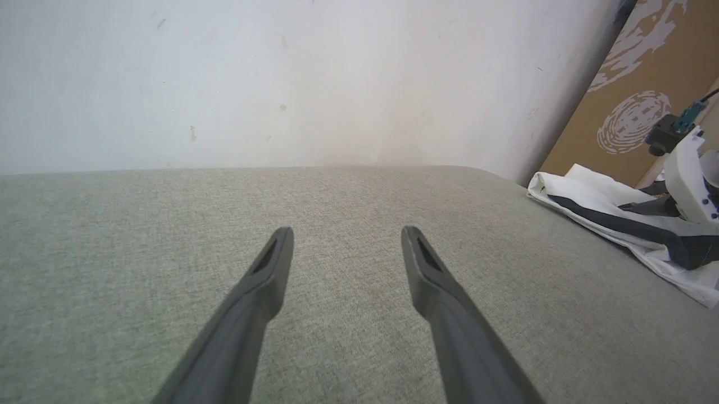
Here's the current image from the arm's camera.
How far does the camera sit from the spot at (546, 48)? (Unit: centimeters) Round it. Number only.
70

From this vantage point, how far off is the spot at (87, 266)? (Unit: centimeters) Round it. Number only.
14

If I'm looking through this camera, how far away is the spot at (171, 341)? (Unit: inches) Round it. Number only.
4

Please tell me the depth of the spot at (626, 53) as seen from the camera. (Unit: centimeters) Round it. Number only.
72

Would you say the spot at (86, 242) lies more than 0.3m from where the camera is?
Nope

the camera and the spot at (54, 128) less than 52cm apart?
Yep

